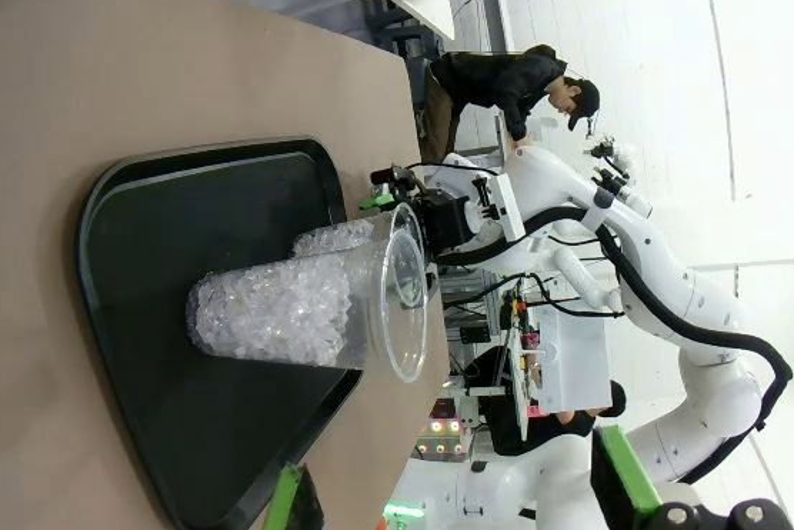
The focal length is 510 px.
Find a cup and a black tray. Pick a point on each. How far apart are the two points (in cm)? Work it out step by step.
Cup: pixel (332, 309), depth: about 28.6 cm
Black tray: pixel (170, 219), depth: about 30.8 cm
Gap across the image: about 13.6 cm
Depth gap = 30.8 - 28.6 = 2.2 cm
Straight-line distance = sqrt(gap across the image^2 + depth gap^2) = sqrt(13.6^2 + 2.2^2) = 13.8 cm
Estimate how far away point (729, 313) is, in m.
0.664
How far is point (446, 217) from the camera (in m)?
0.571
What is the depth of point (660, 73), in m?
3.377
